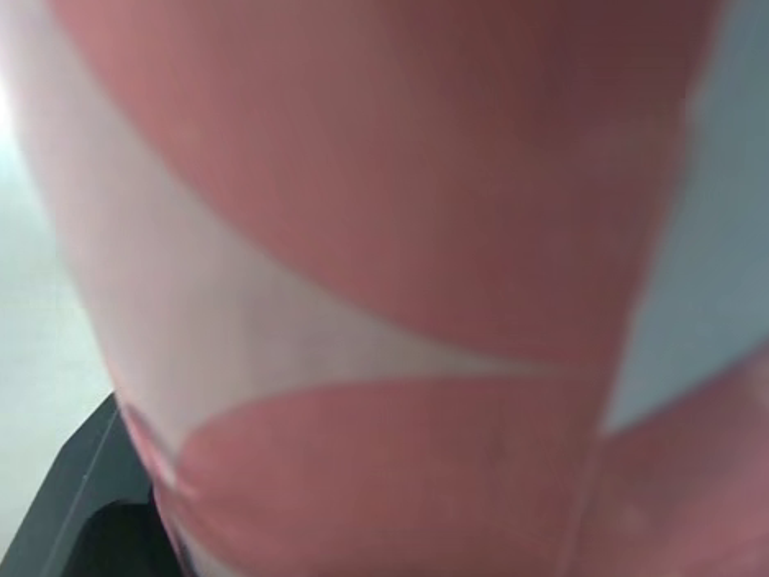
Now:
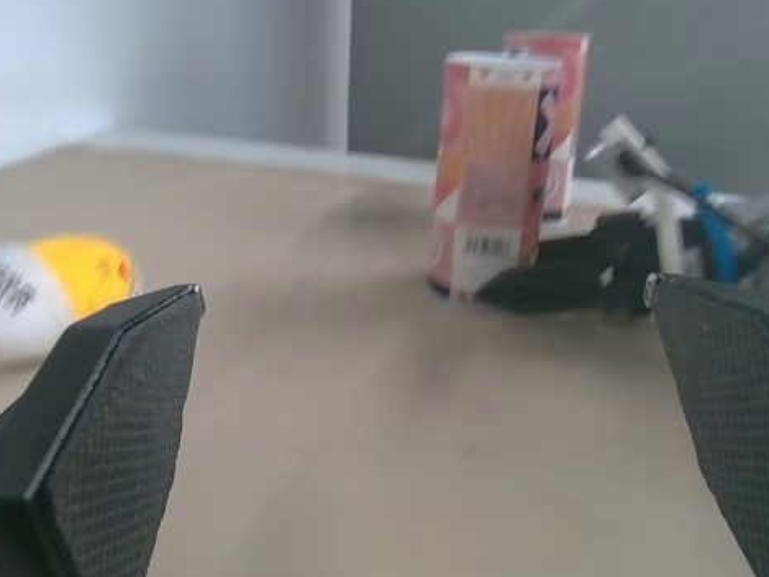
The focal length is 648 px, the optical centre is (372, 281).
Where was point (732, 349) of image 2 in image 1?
on the gripper
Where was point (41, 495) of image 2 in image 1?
on the gripper
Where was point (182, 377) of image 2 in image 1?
on the gripper
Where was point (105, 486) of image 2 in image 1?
on the gripper
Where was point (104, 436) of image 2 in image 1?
on the gripper
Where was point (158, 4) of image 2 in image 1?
out of view
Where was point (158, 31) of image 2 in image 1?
out of view
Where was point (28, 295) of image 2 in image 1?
out of view
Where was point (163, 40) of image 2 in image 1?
out of view
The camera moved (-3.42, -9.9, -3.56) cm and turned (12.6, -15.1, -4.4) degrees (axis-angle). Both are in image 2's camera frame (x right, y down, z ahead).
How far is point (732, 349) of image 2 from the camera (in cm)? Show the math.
Same point in image 1: it moves with the camera, so can't triangulate
Depth ≈ 8.0 cm
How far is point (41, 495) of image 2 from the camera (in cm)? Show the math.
Same point in image 1: it moves with the camera, so can't triangulate
Depth ≈ 5.6 cm
